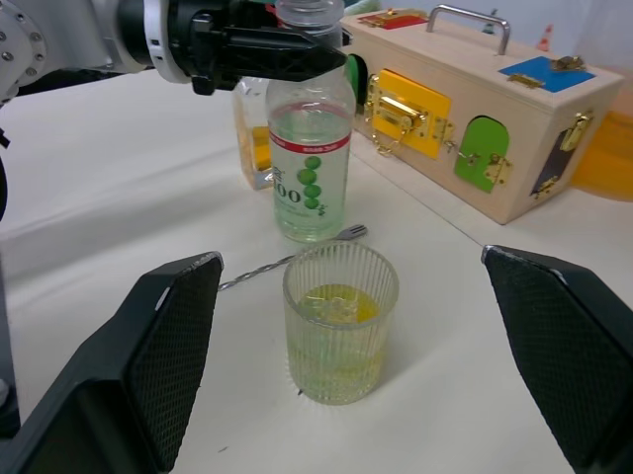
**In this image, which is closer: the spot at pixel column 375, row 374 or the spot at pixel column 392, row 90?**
The spot at pixel column 375, row 374

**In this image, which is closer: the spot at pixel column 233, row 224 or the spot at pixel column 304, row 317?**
The spot at pixel column 304, row 317

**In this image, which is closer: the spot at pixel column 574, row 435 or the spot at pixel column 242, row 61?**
The spot at pixel column 574, row 435

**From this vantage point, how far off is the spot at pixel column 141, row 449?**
2.5 inches

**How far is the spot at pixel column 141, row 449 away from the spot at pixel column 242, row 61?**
8.9 inches

